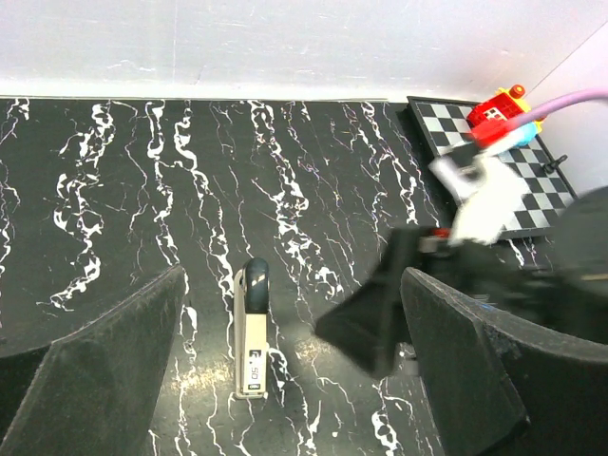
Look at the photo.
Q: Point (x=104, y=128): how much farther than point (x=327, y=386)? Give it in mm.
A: 71 mm.
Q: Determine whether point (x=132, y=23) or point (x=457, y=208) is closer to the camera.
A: Point (x=132, y=23).
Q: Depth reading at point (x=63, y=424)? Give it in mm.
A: 67 mm.
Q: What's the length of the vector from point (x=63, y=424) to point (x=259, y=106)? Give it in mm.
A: 604 mm.
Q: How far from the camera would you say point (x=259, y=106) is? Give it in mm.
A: 620 mm.
